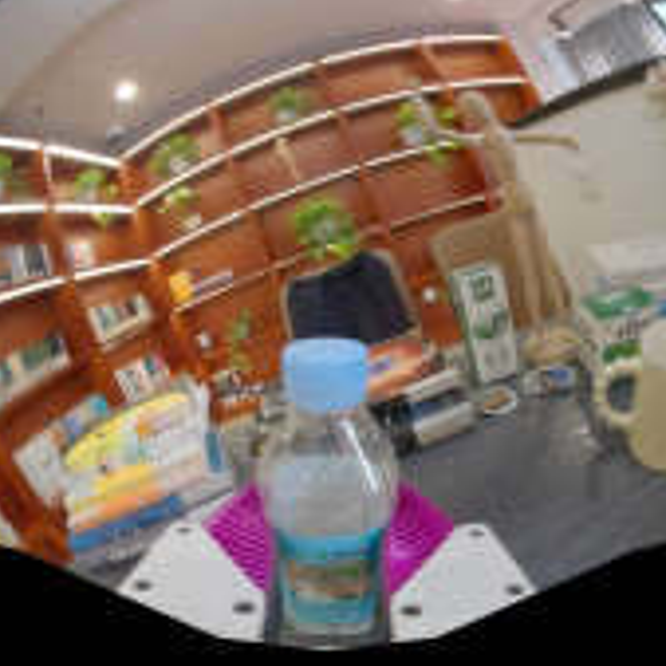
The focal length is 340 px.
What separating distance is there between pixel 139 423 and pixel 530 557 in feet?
1.323

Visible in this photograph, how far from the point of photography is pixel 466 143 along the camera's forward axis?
302 mm

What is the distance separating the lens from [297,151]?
2.108 m

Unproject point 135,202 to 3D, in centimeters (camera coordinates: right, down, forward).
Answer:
(-148.3, -98.8, 215.4)

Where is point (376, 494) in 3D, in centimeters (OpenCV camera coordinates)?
(1.3, 4.8, 9.4)

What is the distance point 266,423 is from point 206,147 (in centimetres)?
241.6

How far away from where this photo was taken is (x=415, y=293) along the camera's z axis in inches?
86.61

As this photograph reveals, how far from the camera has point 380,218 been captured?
2.122 metres

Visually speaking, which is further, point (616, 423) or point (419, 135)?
point (419, 135)

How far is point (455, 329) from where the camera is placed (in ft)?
6.967

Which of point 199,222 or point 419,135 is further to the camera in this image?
point 199,222

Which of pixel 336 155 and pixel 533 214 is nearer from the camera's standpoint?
pixel 533 214

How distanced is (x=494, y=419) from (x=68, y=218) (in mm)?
2456

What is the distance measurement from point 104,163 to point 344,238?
194.2 centimetres

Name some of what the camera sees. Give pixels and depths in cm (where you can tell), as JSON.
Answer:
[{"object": "tabletop", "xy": [597, 510], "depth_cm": 15.1}, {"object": "clear water bottle", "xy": [329, 490]}]

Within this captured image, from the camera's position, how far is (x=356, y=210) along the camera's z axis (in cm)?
221.6

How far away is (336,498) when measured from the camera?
0.302ft

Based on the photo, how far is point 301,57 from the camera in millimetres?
1824
